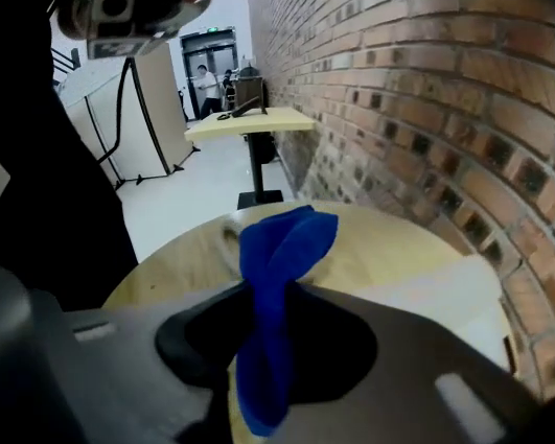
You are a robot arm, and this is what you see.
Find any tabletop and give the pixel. (384, 241)
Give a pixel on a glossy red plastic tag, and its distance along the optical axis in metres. There isn't a glossy red plastic tag in this view.
